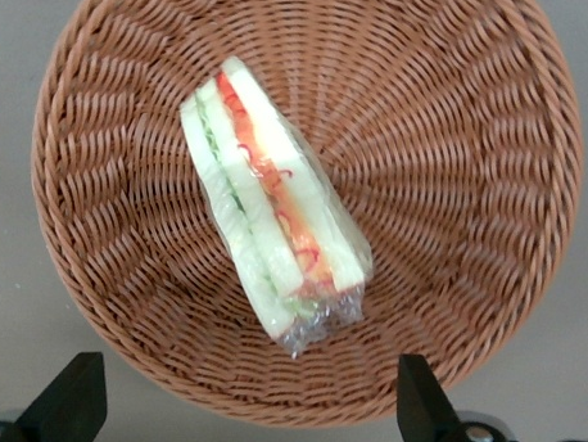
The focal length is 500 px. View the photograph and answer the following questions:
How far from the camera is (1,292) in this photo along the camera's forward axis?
1.123 feet

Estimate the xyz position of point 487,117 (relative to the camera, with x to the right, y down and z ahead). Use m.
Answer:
(0.113, -0.061, 0.290)

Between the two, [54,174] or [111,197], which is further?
[111,197]

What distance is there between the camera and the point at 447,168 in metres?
0.300

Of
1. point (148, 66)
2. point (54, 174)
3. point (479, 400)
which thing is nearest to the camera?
point (54, 174)

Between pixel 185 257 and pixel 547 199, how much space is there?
21.5cm

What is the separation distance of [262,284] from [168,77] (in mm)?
151

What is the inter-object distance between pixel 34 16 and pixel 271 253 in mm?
220

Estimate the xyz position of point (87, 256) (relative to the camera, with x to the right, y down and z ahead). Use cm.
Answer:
(-11.9, 2.0, 28.8)

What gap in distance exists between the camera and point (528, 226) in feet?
0.904

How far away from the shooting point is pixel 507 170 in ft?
0.940

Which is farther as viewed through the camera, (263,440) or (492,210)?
(263,440)

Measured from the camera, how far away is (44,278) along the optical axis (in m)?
0.339

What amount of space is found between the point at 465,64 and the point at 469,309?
14.2 cm

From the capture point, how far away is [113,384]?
359 millimetres

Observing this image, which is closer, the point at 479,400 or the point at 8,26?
the point at 8,26

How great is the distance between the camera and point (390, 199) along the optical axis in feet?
1.002

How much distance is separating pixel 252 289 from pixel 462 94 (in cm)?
17.7

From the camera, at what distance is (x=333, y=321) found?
0.203 meters

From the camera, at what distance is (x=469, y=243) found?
30.8cm

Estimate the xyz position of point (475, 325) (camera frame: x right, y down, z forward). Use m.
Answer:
(0.105, 0.060, 0.290)

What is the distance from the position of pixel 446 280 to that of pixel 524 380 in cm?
10.9

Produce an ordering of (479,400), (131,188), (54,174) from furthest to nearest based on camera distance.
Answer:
(479,400) → (131,188) → (54,174)
